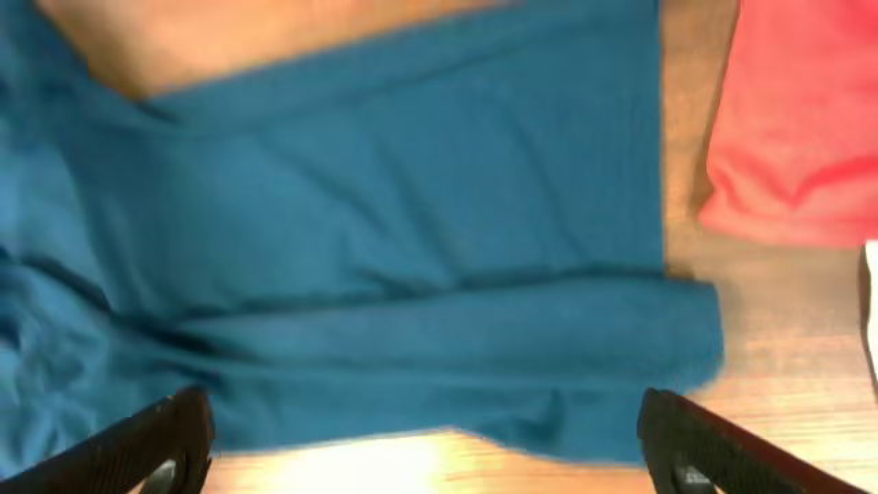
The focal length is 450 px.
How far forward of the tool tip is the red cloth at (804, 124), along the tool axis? 19.2cm.
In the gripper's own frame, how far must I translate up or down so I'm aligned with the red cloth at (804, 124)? 2.9cm up.
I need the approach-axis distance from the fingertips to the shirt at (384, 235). 23.5cm.
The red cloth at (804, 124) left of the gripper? No.
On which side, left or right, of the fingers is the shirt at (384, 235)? Left.
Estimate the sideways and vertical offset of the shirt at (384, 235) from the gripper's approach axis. 3.9cm left and 6.1cm down.
